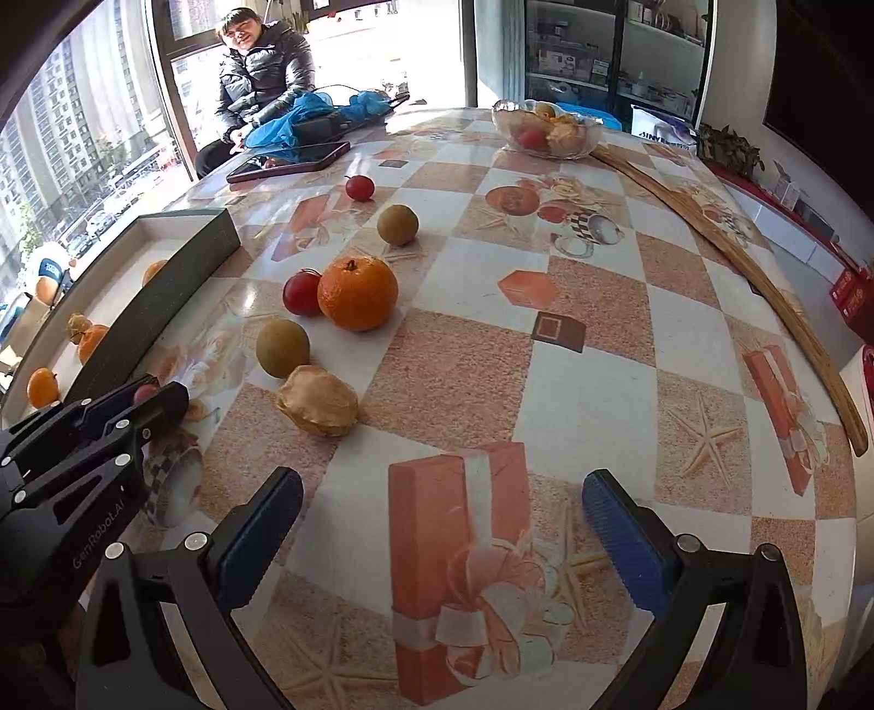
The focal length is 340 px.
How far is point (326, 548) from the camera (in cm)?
10.4
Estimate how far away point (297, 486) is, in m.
0.104
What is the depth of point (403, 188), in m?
0.247
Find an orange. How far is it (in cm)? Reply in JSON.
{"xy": [356, 287], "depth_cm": 13.9}
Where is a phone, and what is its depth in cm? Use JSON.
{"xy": [307, 159], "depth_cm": 30.9}
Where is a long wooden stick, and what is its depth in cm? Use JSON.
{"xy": [681, 203], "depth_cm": 22.7}
